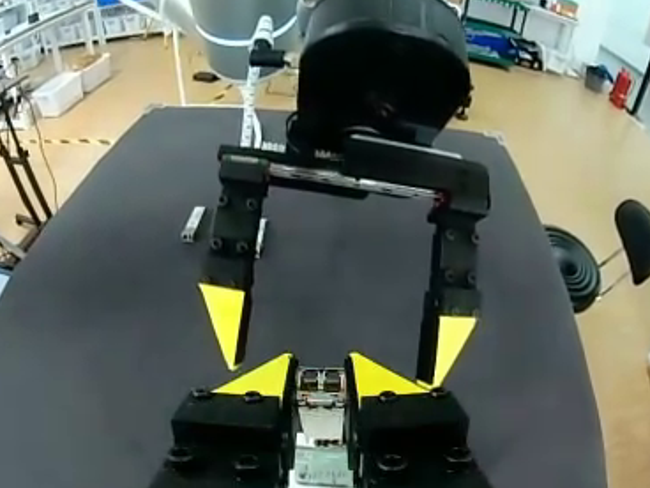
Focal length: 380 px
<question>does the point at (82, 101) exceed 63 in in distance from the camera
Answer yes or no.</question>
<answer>Yes</answer>
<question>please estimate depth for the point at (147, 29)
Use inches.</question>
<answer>It's about 136.2 in away.</answer>
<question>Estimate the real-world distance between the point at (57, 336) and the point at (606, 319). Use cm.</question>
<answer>Roughly 170.3 cm.</answer>
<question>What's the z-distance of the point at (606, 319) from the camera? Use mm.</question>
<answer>About 1197 mm.</answer>
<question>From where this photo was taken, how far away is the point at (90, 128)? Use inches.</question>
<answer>83.3 in or so.</answer>
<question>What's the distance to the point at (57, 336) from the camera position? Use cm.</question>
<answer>Depth: 30.8 cm.</answer>
